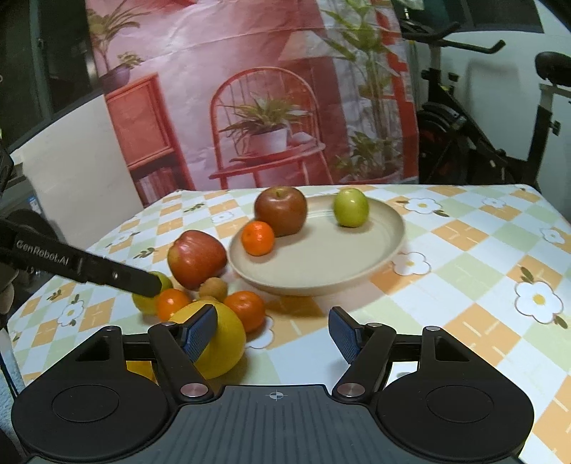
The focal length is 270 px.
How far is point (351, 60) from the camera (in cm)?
83.9
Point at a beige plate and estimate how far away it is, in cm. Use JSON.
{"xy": [326, 258], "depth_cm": 27.6}
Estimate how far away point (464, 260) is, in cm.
21.6
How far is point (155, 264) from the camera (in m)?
0.365
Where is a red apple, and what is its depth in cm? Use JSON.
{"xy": [197, 258], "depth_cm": 25.5}
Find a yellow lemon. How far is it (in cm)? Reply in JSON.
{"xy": [223, 353], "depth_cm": 14.1}
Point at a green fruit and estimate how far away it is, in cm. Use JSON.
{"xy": [349, 203], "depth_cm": 29.7}
